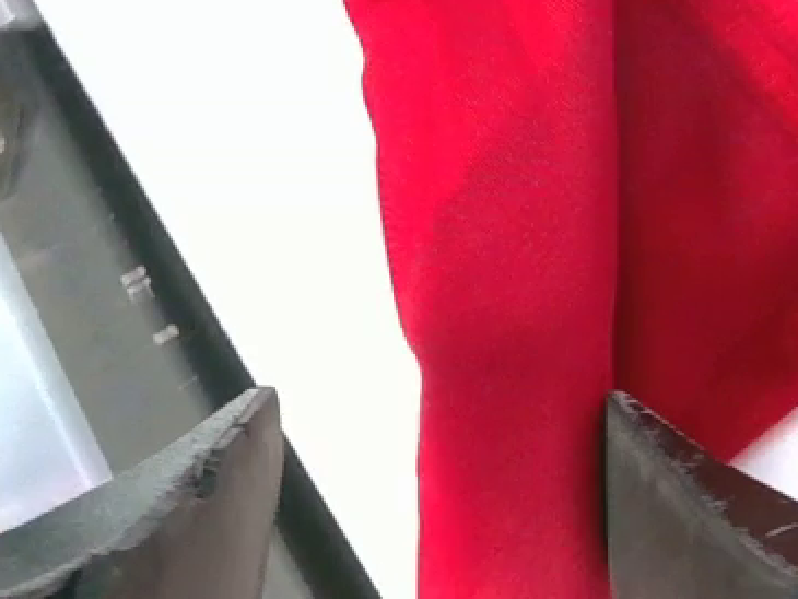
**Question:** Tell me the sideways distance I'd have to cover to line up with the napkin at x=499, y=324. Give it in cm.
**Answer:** 1.1 centimetres to the right

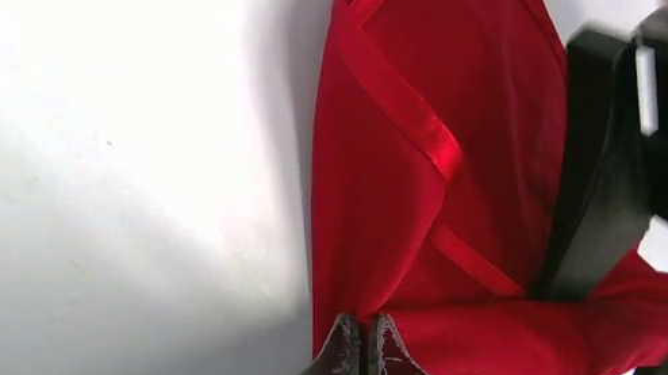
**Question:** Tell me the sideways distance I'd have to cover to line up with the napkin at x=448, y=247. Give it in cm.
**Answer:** 2.9 centimetres to the right

